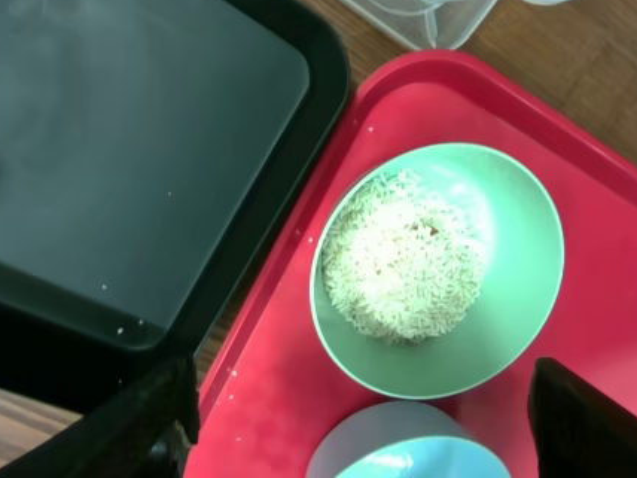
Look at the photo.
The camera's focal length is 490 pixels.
1. To tow the green bowl @ (477, 174) further from the centre of the photo, which side of it should the rope be tied to, left or right?
right
2. Is the green bowl @ (477, 174) closer to the image's left edge than to its right edge?
no
